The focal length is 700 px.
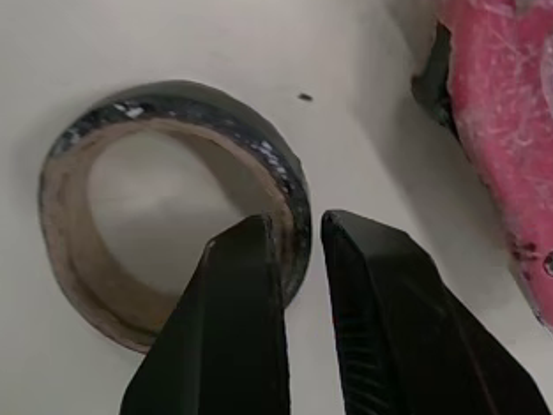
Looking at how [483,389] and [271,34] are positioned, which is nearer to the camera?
[483,389]

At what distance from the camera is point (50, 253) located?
0.10 meters

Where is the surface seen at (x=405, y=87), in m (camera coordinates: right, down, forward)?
(0.018, -0.016, 0.095)

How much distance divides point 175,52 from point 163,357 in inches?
1.67

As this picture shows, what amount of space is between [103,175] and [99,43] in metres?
0.02

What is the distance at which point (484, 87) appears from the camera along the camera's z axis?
84 millimetres

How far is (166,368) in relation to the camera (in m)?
0.07

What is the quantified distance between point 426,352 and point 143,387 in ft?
0.09

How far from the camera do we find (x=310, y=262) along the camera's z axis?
108 millimetres

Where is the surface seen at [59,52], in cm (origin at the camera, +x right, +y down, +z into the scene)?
(-3.0, -2.1, 9.3)

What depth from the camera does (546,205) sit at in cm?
9.0

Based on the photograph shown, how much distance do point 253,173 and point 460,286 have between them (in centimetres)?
3.6

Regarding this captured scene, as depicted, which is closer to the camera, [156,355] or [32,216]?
[156,355]

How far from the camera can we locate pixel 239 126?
3.70 inches

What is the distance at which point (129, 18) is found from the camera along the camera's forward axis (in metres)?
0.09

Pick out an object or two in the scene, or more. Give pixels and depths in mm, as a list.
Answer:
- dark tape roll (80, 256): 106 mm

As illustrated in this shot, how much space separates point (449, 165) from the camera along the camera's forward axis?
0.10m
